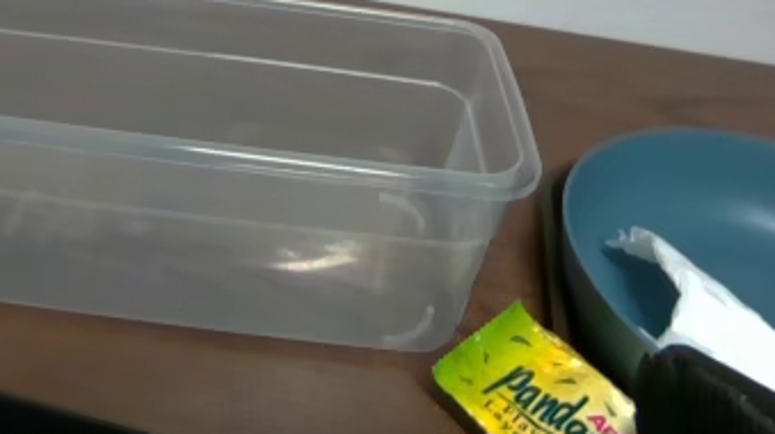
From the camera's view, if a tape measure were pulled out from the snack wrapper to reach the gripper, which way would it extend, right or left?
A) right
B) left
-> B) left
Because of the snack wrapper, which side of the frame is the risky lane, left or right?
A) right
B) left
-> A) right
